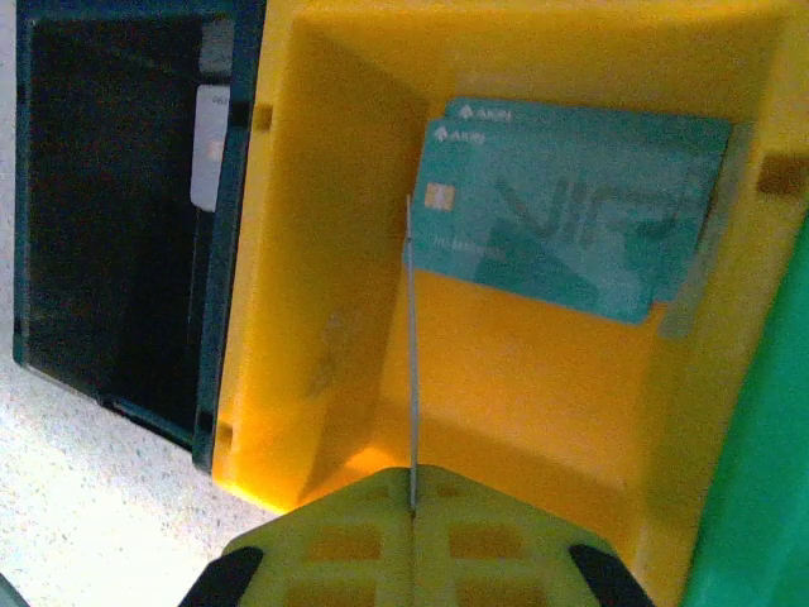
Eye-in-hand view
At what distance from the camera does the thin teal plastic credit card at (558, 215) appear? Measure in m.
0.157
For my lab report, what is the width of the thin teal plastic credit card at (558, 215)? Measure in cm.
5.3
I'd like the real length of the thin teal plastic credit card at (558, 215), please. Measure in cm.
8.5
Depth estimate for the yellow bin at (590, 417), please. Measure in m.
0.168
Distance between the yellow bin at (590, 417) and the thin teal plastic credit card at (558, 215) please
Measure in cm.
6.9
